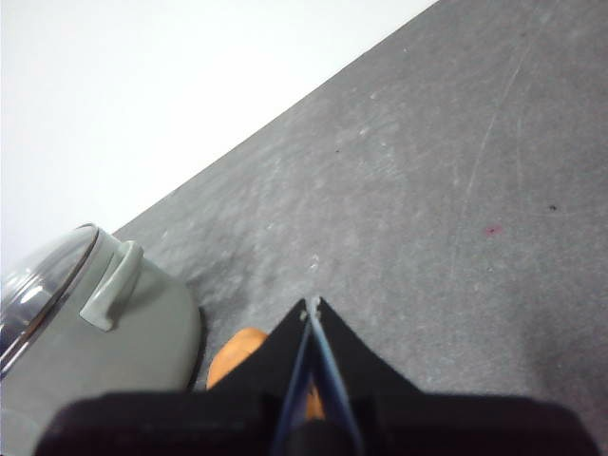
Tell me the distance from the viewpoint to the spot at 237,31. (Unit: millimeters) 713 millimeters
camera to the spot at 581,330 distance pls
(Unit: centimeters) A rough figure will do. 20 centimeters
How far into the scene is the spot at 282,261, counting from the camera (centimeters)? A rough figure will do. 42 centimeters
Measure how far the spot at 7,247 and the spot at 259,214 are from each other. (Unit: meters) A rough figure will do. 0.87 meters
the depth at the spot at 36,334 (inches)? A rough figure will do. 11 inches
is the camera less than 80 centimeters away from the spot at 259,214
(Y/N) Y
